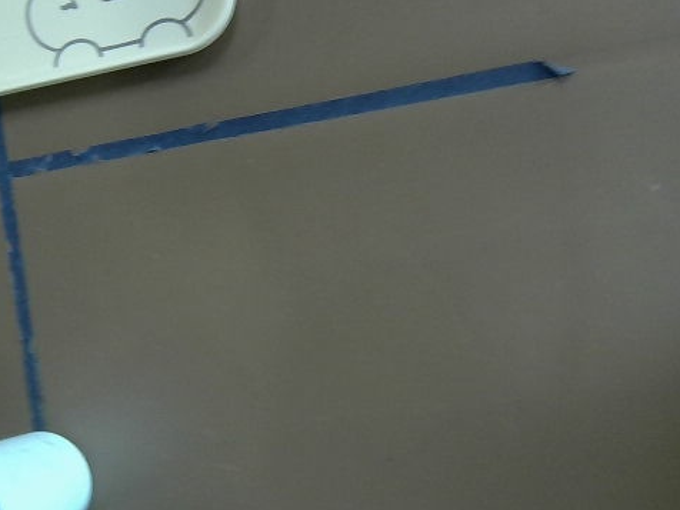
Input: Given the spot at column 9, row 35 and the spot at column 627, row 397, return the one closer to the camera.
Output: The spot at column 627, row 397.
Input: Given the spot at column 155, row 299 and the spot at column 647, row 77, return the one closer to the camera.
Output: The spot at column 647, row 77.
Input: Given the spot at column 43, row 235 and the spot at column 642, row 486, return the one closer to the camera.
Output: The spot at column 642, row 486.
